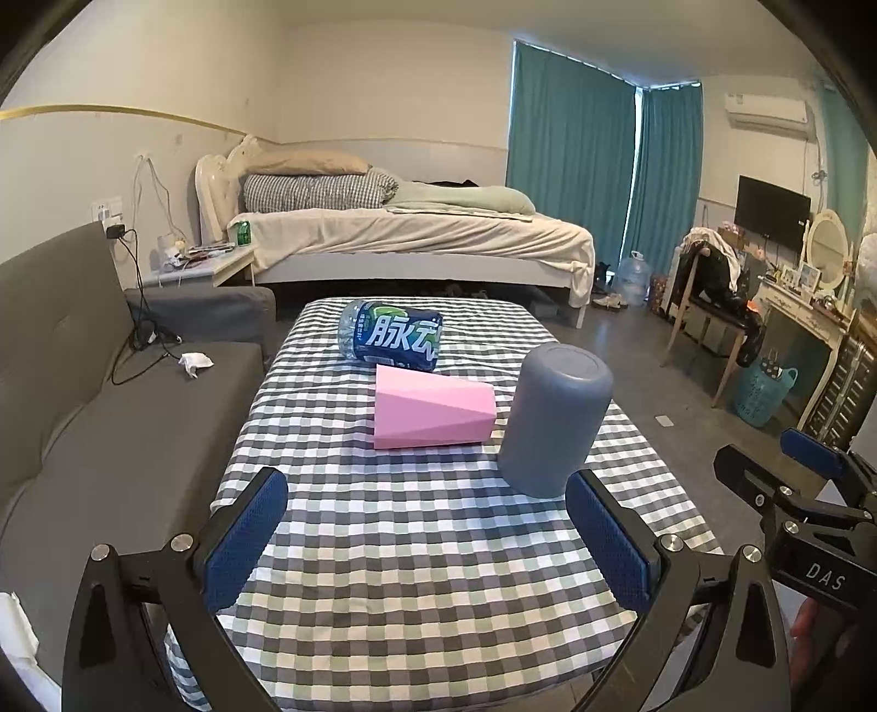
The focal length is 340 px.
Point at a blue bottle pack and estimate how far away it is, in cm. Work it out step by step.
Position in the image: (376, 332)
Opposite edges: (338, 326), (439, 342)
Size in the image = √((439 - 338)² + (342 - 326)²) = 102 px
Physical size ≈ 11.3 cm
Depth = focal length · physical size / size in the image = 340 · 11.3 / 102 = 37.7 cm
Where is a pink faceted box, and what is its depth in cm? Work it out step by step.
Position in the image: (418, 409)
Opposite edges: (374, 406), (495, 409)
Size in the image = √((495 - 374)² + (409 - 406)²) = 121 px
Physical size ≈ 9.5 cm
Depth = focal length · physical size / size in the image = 340 · 9.5 / 121 = 26.7 cm
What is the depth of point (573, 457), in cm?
21.9
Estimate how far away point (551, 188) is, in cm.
289.0
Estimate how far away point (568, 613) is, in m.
0.154
